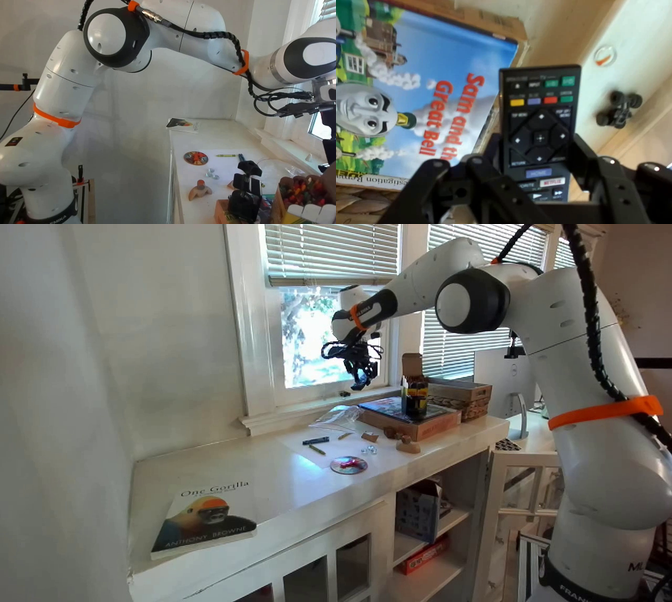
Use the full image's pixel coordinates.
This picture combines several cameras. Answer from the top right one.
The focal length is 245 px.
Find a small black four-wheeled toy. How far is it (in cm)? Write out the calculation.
Position in the image: (620, 109)
Edge pixels: (608, 126), (629, 92)
Size in the image = √((629 - 608)² + (126 - 92)²) = 40 px
Actual size ≈ 3.5 cm
Distance = focal length × actual size / size in the image = 245 × 3.5 / 40 = 21.4 cm
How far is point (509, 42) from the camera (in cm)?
19.5
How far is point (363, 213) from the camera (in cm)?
31.5
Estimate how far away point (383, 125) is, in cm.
24.4
